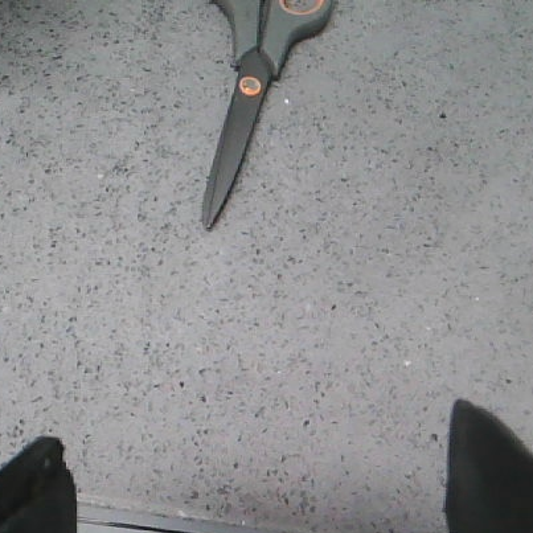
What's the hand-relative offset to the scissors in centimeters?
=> 0.4 to the right, 8.5 up and 26.9 forward
